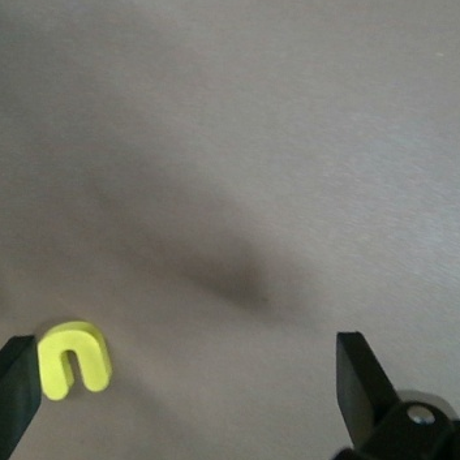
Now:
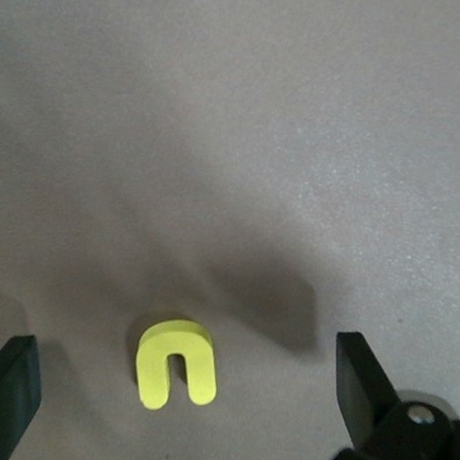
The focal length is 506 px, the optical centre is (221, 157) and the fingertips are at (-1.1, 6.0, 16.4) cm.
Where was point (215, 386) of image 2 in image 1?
[108, 374]
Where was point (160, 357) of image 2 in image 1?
[56, 354]
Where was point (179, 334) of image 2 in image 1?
[71, 333]
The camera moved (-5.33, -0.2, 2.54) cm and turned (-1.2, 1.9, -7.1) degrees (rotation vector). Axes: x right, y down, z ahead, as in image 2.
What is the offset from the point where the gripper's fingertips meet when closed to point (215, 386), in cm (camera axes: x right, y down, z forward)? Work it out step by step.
Same point in image 1: (108, 374)
Lens distortion: small
With the camera's turn undone = (108, 374) rotated by (1.2, -1.9, 7.1) degrees = (66, 347)
Parallax in x = 66 − 215 = -149 px
Pixels from centre = 66 − 221 = -155 px
Depth = (focal length × move right − pixels from centre × move ahead) / parallax = (506 × (-5.33) − (-155) × 2.54) / (-149) = (-2696.98 − (-393.7)) / (-149) = -2303.28 / (-149) = 15.5 cm
Right of the camera = (x − centre x) × depth / focal length = (215 − 221) × 15.5 / 506 = -0.2 cm
Down from the camera = (y − centre y) × depth / focal length = (386 − 157) × 15.5 / 506 = 7.0 cm
From the fingertips = (right, down, depth) − fingertips = (-0.2, 7.0, 15.5) − (-1.1, 6.0, 16.4) = (0.9, 1.0, -0.9) cm
If I closed now, would that point be between the fingertips? maybe
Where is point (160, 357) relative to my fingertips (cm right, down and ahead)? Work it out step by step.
Same point in image 1: (56, 354)
Lens distortion: small
With the camera's turn undone = (56, 354) rotated by (1.2, -1.9, 7.1) degrees = (16, 321)
Parallax in x = 16 − 160 = -144 px
Pixels from centre = 16 − 221 = -205 px
Depth = (focal length × move right − pixels from centre × move ahead) / parallax = (506 × (-5.33) − (-205) × 2.54) / (-144) = (-2696.98 − (-520.7)) / (-144) = -2176.28 / (-144) = 15.1 cm
Right of the camera = (x − centre x) × depth / focal length = (160 − 221) × 15.1 / 506 = -1.8 cm
Down from the camera = (y − centre y) × depth / focal length = (357 − 157) × 15.1 / 506 = 6.0 cm
From the fingertips = (right, down, depth) − fingertips = (-1.8, 6.0, 15.1) − (-1.1, 6.0, 16.4) = (-0.7, 0.0, -1.3) cm
If I closed now, would that point be between the fingertips? yes
